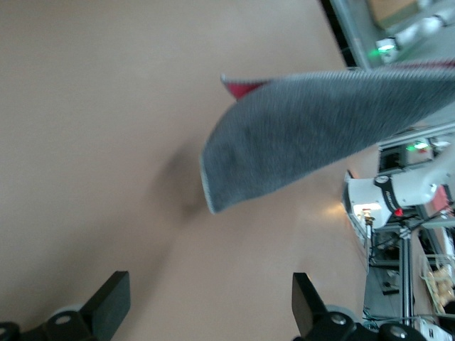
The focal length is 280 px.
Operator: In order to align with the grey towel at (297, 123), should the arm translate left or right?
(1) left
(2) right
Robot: 2
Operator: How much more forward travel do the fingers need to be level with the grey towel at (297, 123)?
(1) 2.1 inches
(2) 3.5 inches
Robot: 2
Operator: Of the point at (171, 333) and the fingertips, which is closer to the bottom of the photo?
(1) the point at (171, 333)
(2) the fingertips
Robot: 1
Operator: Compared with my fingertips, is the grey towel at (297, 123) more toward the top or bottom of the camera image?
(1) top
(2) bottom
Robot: 1
